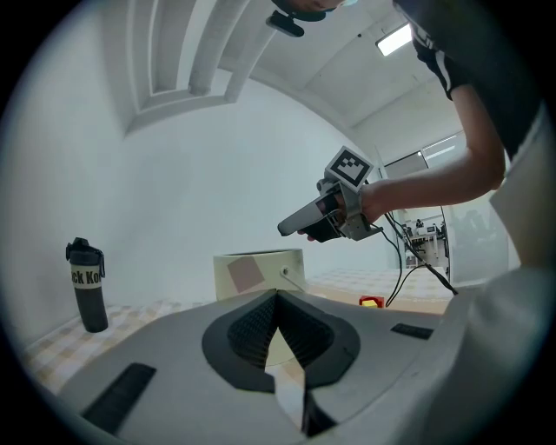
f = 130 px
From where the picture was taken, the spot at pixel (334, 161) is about 194 millimetres away.
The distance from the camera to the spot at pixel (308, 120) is 1126 millimetres.
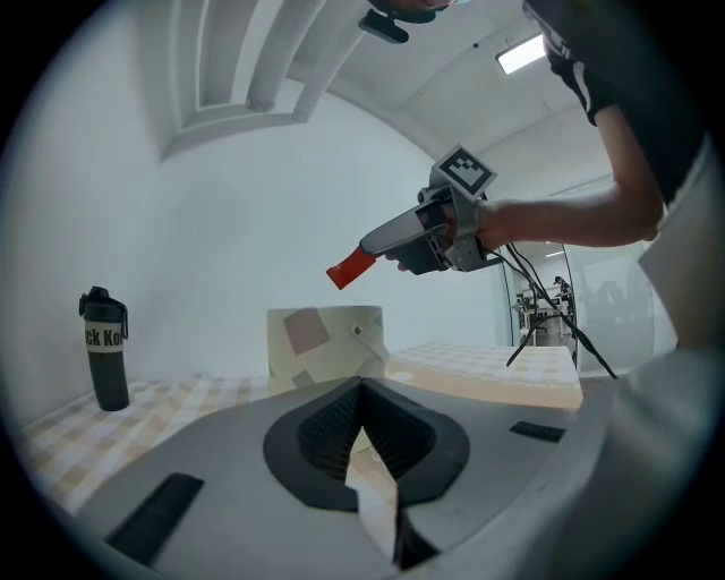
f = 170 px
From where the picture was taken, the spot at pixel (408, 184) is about 1028 millimetres away.
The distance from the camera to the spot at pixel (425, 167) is 1267 millimetres.
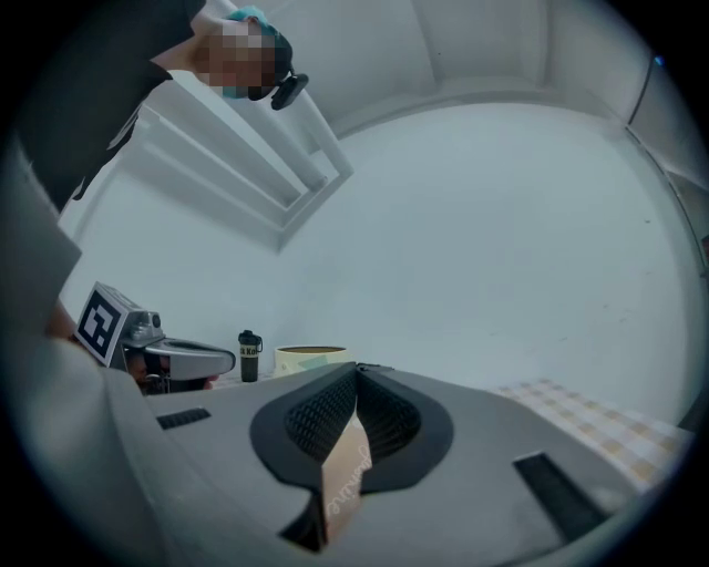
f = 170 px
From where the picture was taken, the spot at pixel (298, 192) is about 1073 millimetres away.
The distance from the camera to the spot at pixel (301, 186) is 1082 millimetres.
